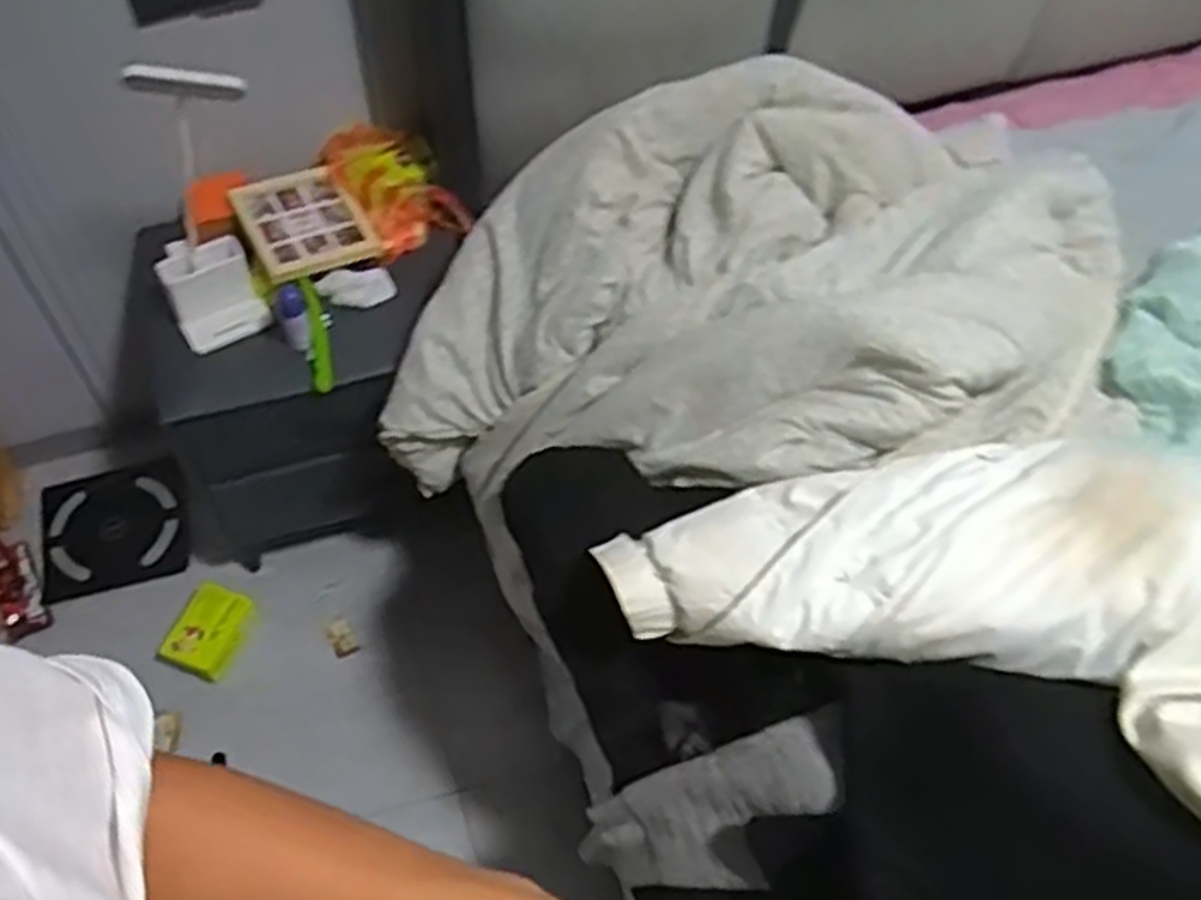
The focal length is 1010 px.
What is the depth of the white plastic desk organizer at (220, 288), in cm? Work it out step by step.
Opposite edges: (179, 240), (226, 347)
Physical span ≈ 17.1 cm
Apparent span = √((226 - 179)² + (347 - 240)²) = 117 px
Depth = focal length · physical span / apparent span = 1010 · 17.1 / 117 = 147.6 cm
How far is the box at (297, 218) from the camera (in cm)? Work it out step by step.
Opposite edges: (247, 243), (362, 210)
Physical span ≈ 18.1 cm
Apparent span = √((362 - 247)² + (243 - 210)²) = 120 px
Depth = focal length · physical span / apparent span = 1010 · 18.1 / 120 = 152.3 cm
